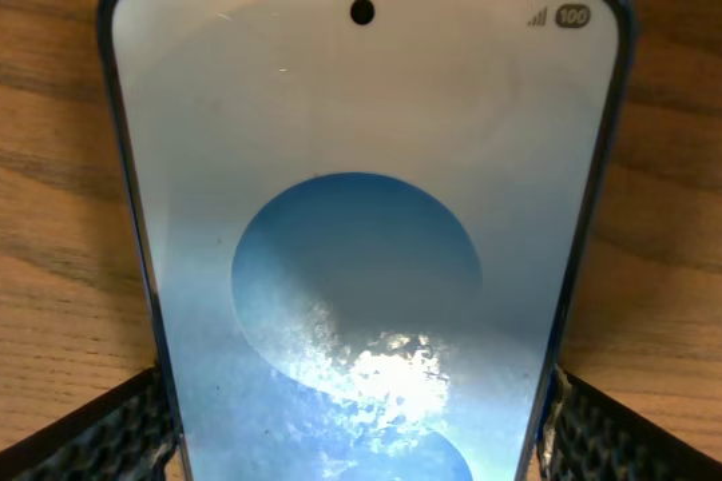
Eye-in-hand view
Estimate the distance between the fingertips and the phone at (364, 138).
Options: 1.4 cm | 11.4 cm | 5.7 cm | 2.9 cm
5.7 cm
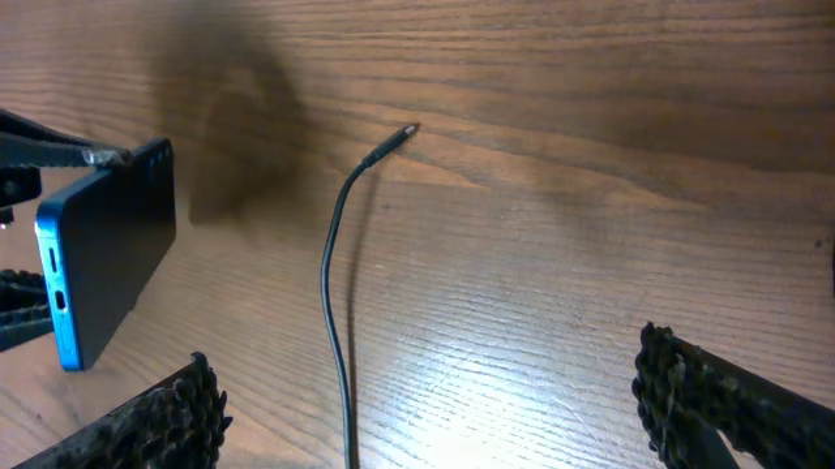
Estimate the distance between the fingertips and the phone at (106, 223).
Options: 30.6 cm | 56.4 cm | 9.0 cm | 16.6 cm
16.6 cm
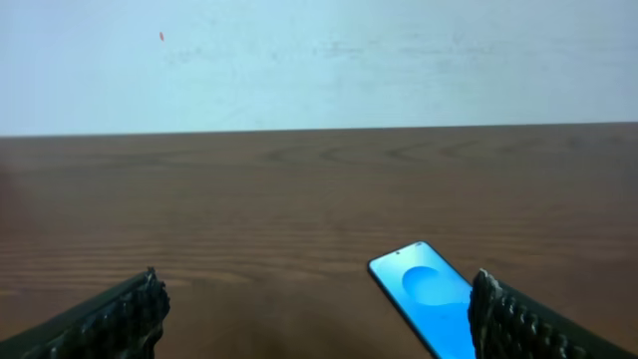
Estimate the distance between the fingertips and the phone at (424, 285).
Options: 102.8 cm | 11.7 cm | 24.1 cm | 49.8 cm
24.1 cm
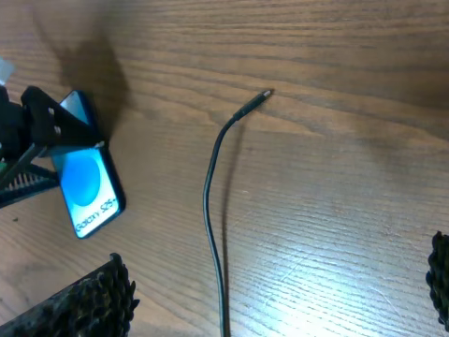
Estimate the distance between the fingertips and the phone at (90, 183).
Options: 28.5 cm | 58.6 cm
28.5 cm
